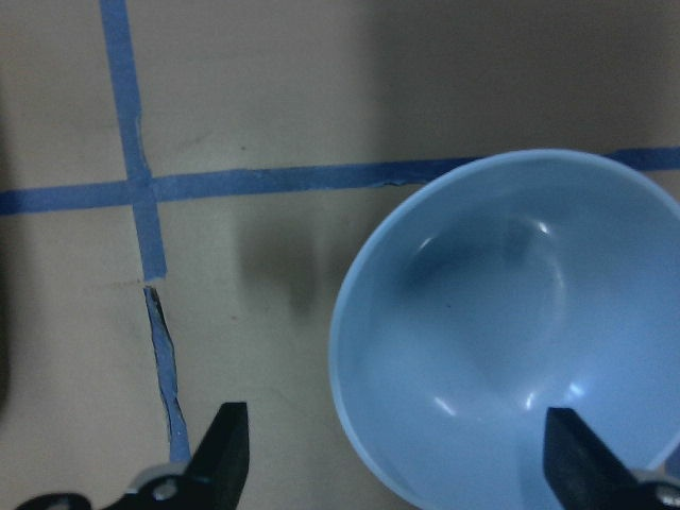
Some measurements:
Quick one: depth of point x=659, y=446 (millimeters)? Maybe 185 millimeters.
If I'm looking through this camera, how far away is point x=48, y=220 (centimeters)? I'd say 20.8 centimeters.
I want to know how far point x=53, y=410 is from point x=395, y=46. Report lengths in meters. My estimate is 0.222 meters.
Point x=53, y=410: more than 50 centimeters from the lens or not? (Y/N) N
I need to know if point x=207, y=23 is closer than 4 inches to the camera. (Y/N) N
